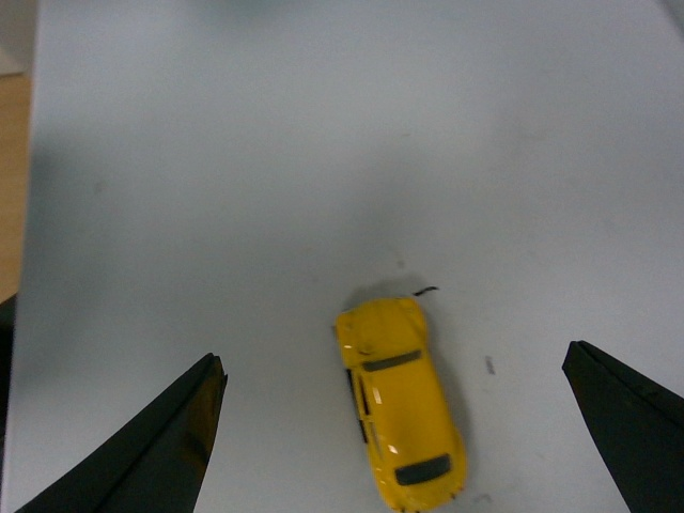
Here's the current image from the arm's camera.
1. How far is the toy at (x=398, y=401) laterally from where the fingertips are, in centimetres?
right 1.7 centimetres
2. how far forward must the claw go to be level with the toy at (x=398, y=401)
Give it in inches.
2.3 inches
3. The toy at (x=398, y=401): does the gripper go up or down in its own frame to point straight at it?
down
